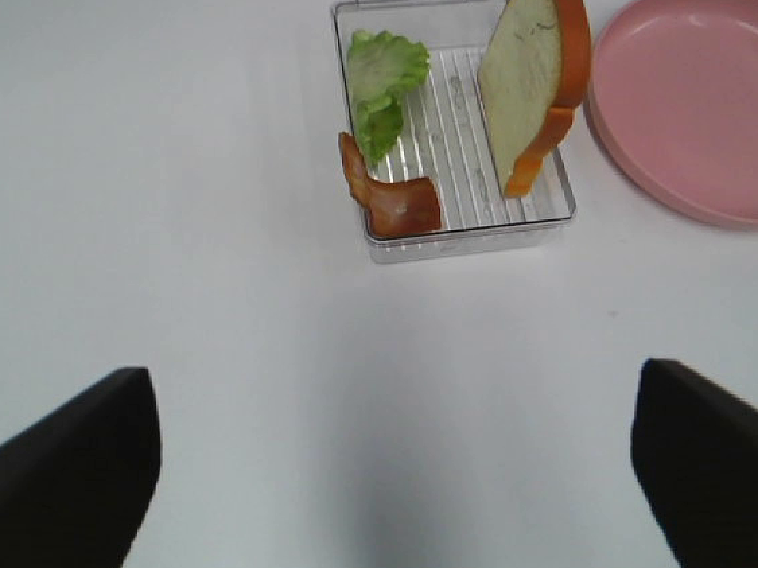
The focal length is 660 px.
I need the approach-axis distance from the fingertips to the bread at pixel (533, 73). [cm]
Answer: 30.6 cm
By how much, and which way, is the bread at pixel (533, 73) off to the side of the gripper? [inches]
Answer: 3.5 in to the right
